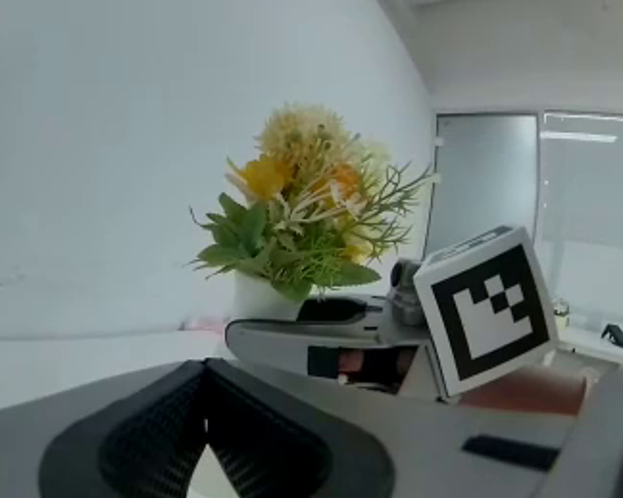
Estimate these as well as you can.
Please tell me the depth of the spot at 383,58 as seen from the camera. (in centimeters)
About 151.3 cm
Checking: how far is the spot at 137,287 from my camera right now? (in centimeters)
About 57.3 cm
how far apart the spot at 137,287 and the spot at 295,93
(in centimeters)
About 77.8 cm
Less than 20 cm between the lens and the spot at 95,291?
Nope
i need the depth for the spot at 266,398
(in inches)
About 3.3 in
